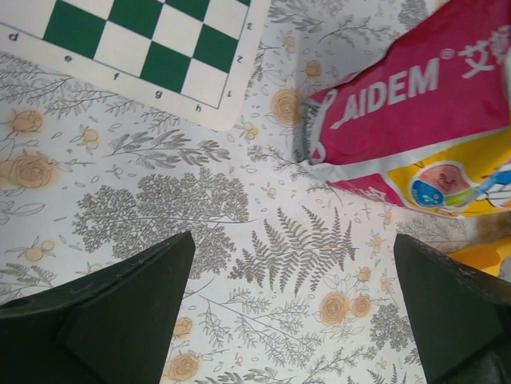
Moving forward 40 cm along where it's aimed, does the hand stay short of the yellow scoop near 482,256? no
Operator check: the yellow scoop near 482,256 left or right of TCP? right
